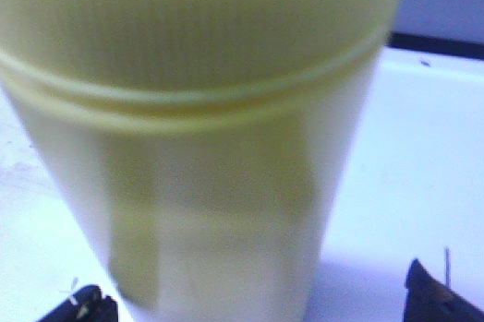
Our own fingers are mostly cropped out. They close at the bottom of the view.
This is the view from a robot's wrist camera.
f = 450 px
how far left right up down to get on the tall yellow plastic squeeze bottle
Use millimetres. Go 11 millimetres left and 59 millimetres up.
